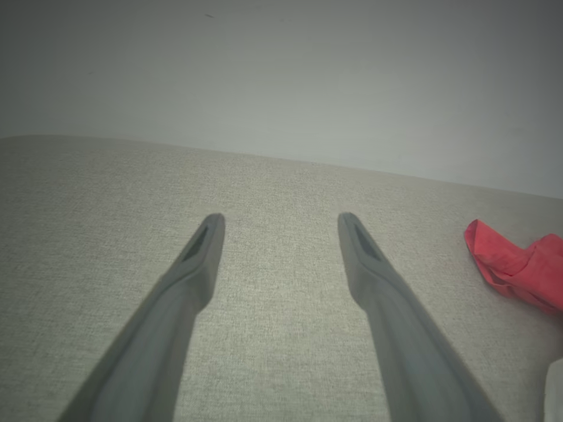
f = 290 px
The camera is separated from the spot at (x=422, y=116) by 56 cm.
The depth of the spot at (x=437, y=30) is 47 cm.
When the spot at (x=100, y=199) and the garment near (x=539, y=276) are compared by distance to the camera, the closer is the garment near (x=539, y=276).
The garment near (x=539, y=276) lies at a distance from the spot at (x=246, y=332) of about 25 cm.
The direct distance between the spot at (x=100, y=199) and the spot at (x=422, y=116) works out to 57 cm.
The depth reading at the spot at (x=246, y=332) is 20 cm.
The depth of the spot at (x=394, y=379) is 6 cm.
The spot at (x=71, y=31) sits 47 cm from the camera.
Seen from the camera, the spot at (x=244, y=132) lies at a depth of 58 cm.
